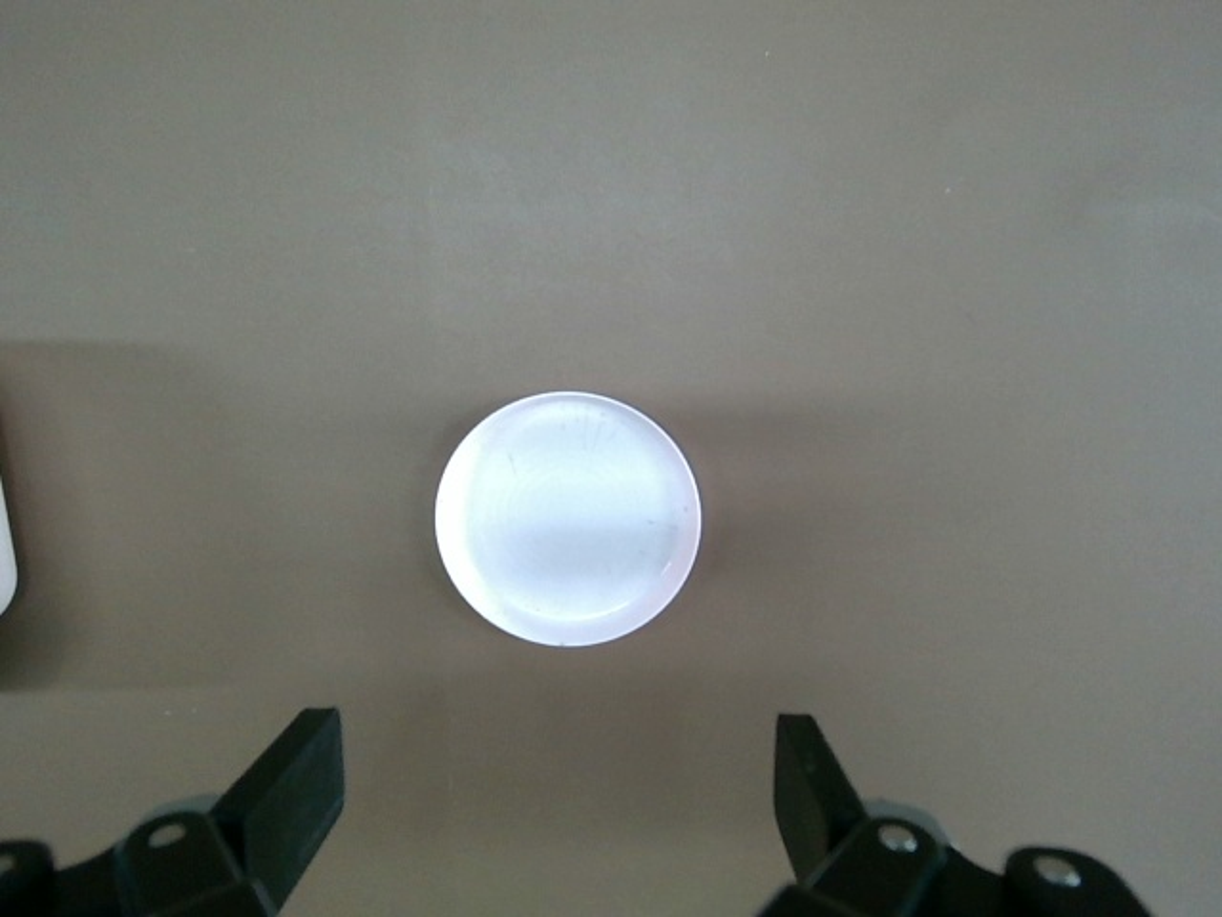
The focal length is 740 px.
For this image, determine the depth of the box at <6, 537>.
50.9 centimeters.

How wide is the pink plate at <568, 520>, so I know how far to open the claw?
18.6 centimeters.

